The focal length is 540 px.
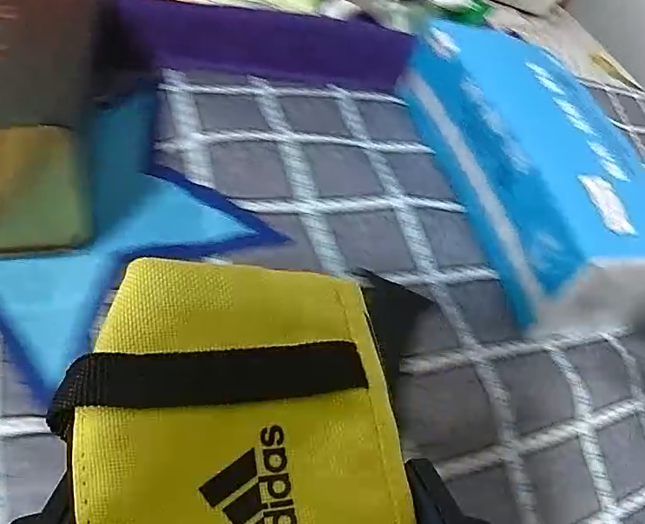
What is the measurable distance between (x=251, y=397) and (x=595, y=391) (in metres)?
0.172

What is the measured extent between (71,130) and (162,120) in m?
0.096

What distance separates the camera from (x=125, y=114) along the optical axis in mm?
228

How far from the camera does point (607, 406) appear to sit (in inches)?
7.95

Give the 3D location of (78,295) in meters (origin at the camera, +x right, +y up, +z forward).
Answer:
(-0.082, -0.010, 0.168)

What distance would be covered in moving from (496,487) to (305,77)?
0.218 meters

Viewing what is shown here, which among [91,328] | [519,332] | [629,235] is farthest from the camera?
[519,332]

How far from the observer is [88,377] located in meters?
0.092

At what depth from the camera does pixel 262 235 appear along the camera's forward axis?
20.6 cm

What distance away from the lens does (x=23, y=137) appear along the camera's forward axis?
0.437 feet

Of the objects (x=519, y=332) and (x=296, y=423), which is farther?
(x=519, y=332)

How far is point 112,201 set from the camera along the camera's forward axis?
0.645 ft

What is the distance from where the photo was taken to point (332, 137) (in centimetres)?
25.5

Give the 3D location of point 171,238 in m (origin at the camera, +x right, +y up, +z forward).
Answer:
(-0.055, 0.009, 0.192)

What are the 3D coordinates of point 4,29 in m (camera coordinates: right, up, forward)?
(-0.110, 0.089, 0.155)

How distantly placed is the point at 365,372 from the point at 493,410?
9.6 cm

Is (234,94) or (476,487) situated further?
(234,94)

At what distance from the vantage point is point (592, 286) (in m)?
0.184

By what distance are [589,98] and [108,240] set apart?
242 millimetres

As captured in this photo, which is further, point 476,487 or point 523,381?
point 523,381

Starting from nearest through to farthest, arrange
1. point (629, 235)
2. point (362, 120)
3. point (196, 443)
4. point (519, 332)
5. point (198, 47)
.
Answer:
point (196, 443) < point (629, 235) < point (519, 332) < point (198, 47) < point (362, 120)

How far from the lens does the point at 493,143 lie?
0.717ft

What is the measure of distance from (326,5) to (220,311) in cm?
28.0
